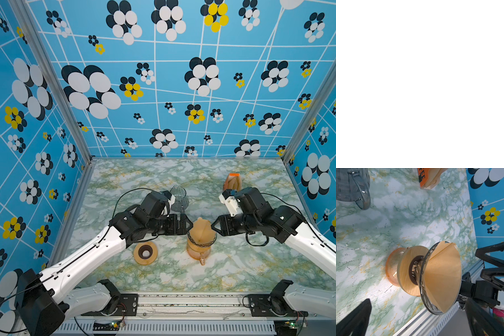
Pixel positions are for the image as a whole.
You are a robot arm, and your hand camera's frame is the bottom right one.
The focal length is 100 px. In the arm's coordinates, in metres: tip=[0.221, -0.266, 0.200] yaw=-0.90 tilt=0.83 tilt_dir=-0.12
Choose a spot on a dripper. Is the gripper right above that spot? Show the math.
Dripper: pixel (422, 294)
Spot straight below the gripper: (370, 274)
Gap right in the picture ≈ 0.027 m
Gap up in the picture ≈ -0.005 m
Picture right, in the arm's axes = (cos(yaw), sin(yaw)) = (cos(-0.90), sin(-0.90)) = (0.622, -0.783)
Picture up, in the arm's axes = (-sin(yaw), cos(yaw)) = (0.783, 0.622)
Move = gap right · picture right + gap up · picture up = 0.027 · (0.622, -0.783) + (-0.005) · (0.783, 0.622) = (0.013, -0.024) m
Target = tip + move = (0.221, -0.266) + (0.013, -0.024) = (0.234, -0.290) m
Distance to move = √(0.013² + (-0.024)²) = 0.027 m
Lined up (within 0.02 m)? 0.027 ≥ 0.02, so no
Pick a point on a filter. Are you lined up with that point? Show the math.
Filter: pixel (442, 275)
Spot straight below the gripper: (370, 274)
Gap right in the picture ≈ 0.103 m
Gap up in the picture ≈ 0.006 m
Picture right, in the arm's axes = (cos(yaw), sin(yaw)) = (cos(-0.90), sin(-0.90)) = (0.622, -0.783)
Picture up, in the arm's axes = (-sin(yaw), cos(yaw)) = (0.783, 0.622)
Move = gap right · picture right + gap up · picture up = 0.103 · (0.622, -0.783) + 0.006 · (0.783, 0.622) = (0.069, -0.077) m
Target = tip + move = (0.221, -0.266) + (0.069, -0.077) = (0.290, -0.343) m
Distance to move = √(0.069² + (-0.077)²) = 0.103 m
Lined up (within 0.02 m)? 0.103 ≥ 0.02, so no
